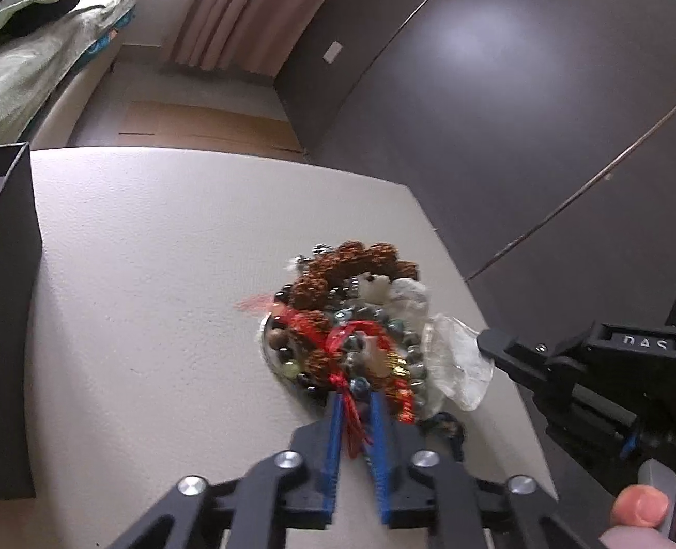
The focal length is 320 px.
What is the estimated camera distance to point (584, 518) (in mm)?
316

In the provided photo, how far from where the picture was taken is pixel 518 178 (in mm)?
530

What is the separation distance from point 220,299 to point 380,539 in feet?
0.439

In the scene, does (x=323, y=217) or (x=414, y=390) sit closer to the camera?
(x=414, y=390)

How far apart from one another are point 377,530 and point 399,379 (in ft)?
0.237

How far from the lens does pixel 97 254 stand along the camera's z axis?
119 mm

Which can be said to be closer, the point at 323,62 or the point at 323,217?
the point at 323,217

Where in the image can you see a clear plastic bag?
(455, 361)

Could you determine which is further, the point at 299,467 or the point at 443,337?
the point at 443,337

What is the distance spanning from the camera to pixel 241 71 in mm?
1262

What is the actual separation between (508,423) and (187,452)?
208 millimetres

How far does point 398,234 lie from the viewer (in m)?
0.250

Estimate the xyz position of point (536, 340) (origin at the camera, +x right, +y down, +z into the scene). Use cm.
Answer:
(37.0, 11.2, 49.8)

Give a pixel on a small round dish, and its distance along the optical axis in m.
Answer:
[269, 345], 0.140 m

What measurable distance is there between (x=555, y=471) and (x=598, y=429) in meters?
0.497

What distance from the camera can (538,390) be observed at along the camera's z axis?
0.418 ft

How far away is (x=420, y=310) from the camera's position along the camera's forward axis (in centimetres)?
16.1

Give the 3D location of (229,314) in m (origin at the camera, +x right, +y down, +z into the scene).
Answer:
(-0.050, 0.017, 0.140)

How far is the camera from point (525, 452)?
178mm

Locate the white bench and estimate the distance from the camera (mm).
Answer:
[150,299], 123 mm
